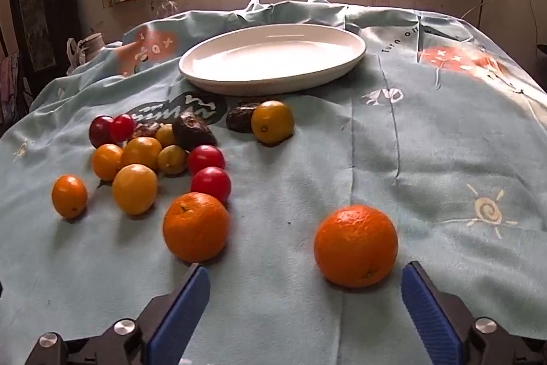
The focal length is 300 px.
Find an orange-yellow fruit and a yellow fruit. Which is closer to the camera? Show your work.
Orange-yellow fruit: at (356, 242), depth ≈ 13.9 cm
Yellow fruit: at (135, 185), depth ≈ 19.3 cm
Comparison: 13.9 < 19.3
Closer to the camera: orange-yellow fruit
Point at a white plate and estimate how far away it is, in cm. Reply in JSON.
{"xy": [268, 59], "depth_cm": 39.7}
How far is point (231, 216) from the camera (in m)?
0.203
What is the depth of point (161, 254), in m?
0.179
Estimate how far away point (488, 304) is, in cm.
12.8
